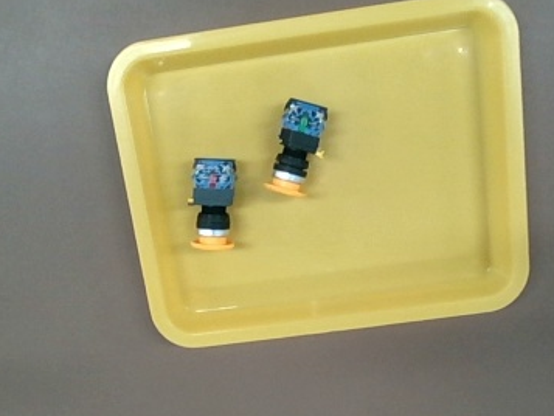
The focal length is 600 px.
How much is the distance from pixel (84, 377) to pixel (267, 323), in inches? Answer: 7.6 inches.
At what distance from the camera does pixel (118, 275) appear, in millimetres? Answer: 555 millimetres.
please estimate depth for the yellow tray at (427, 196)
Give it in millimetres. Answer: 537 millimetres.
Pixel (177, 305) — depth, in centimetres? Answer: 54.6 centimetres.
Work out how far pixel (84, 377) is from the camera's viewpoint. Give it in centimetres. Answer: 57.1 centimetres.
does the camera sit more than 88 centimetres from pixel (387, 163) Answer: No.
